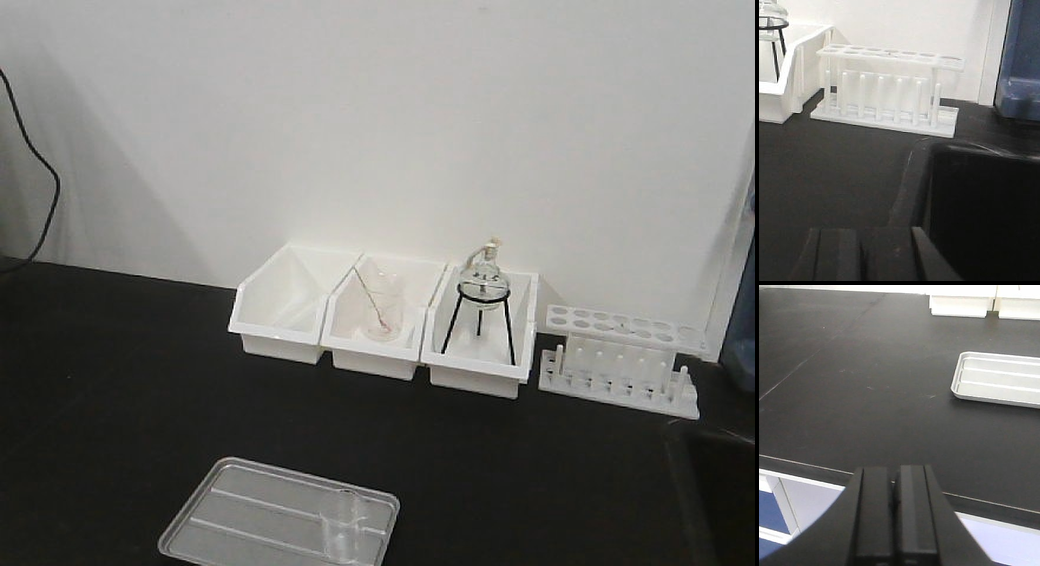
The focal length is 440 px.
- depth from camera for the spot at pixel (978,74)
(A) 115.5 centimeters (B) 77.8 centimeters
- B
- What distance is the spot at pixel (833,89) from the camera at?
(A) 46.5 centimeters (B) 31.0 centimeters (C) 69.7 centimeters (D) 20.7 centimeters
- C
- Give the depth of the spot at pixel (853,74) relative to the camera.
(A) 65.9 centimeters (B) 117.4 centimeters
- A
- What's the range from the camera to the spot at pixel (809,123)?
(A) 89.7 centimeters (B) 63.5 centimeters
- B
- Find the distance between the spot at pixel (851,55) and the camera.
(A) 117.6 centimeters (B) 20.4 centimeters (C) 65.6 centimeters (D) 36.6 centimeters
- C
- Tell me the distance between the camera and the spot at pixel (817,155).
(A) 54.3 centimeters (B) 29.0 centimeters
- A
